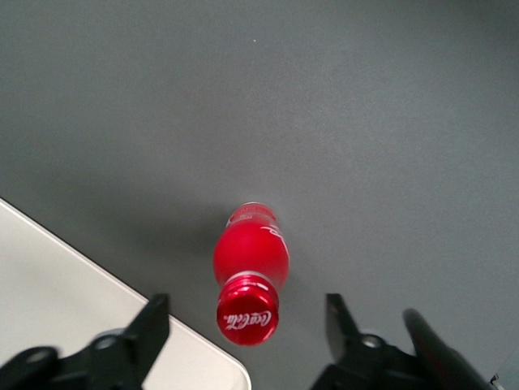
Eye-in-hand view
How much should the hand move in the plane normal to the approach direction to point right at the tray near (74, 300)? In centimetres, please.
Move 17.6 centimetres left and 6.8 centimetres down.

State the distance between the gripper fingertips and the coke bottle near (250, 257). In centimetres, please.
approx 2.3 centimetres

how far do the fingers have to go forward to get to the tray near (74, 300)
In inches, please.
The tray near (74, 300): 5.5 inches.

